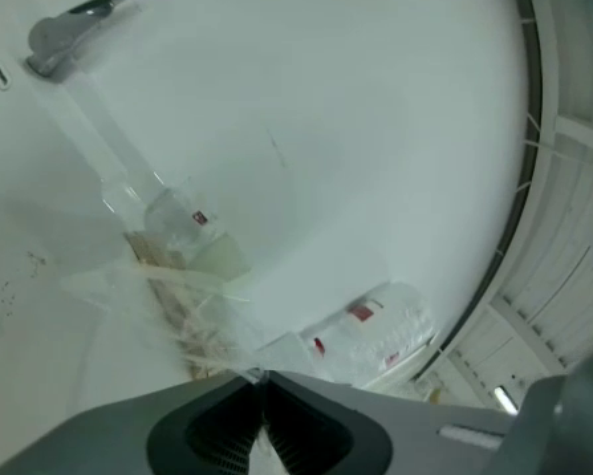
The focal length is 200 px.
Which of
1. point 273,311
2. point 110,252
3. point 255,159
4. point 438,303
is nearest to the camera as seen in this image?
point 110,252

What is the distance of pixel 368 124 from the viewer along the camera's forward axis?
437 mm

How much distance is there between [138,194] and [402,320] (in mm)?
811

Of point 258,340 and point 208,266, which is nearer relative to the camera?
point 208,266

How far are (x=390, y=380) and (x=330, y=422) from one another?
444.9 centimetres

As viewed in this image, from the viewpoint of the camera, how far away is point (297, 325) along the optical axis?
685 millimetres

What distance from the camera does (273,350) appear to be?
2.119 ft

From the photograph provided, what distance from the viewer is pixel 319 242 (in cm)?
53.4

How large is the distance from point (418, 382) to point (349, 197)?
5725mm

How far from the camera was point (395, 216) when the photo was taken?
2.043ft

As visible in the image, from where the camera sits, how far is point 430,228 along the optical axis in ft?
2.475

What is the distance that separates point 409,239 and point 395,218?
6.02 inches

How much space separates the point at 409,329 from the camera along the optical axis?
2.046 feet

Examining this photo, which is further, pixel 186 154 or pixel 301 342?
pixel 301 342

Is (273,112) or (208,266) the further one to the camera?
(273,112)

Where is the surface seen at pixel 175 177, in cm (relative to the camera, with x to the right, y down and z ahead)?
(-20.7, -11.5, 31.5)

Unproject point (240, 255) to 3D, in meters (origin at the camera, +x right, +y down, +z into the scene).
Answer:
(-0.090, 0.028, 0.317)

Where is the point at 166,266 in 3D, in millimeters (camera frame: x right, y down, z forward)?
(-157, 30, 210)

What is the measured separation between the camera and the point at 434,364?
329.8 cm

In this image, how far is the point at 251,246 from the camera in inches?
17.71

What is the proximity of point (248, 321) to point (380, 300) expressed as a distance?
485 mm

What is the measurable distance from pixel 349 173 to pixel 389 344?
553mm

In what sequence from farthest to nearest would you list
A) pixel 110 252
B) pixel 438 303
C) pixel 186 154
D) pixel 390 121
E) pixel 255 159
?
pixel 438 303, pixel 390 121, pixel 255 159, pixel 186 154, pixel 110 252
